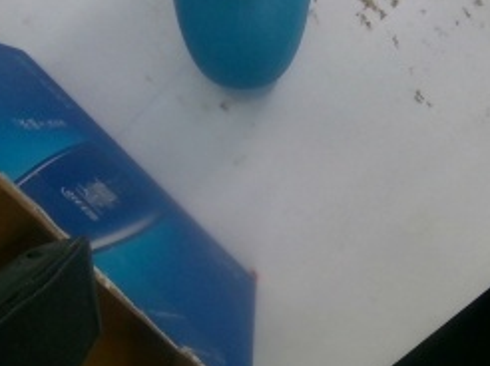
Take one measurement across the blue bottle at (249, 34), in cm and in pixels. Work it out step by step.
Physical size ≈ 7.5 cm
Endpoints: (182, 34), (301, 34)
Size in the image = 301 − 182 = 119 px
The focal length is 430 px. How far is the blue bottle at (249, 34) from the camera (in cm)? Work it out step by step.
Depth = focal length × physical size / size in the image = 430 × 7.5 / 119 = 27.1 cm
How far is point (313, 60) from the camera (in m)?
0.315
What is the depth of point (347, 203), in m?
0.341
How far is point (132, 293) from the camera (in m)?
0.187
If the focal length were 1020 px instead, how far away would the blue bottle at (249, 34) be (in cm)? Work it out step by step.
Depth = focal length × physical size / size in the image = 1020 × 7.5 / 119 = 64.3 cm
